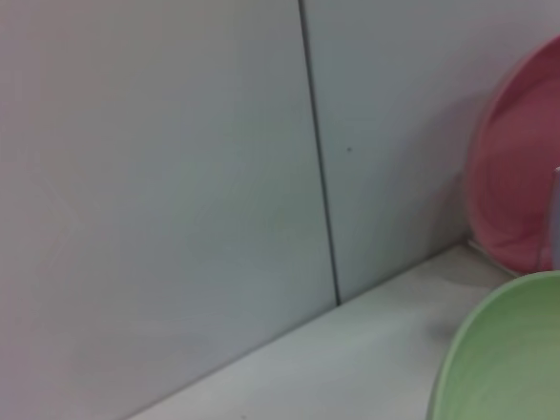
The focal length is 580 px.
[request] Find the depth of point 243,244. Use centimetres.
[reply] 42.2
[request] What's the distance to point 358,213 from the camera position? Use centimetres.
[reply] 46.7
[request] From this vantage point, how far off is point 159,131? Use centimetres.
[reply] 35.4
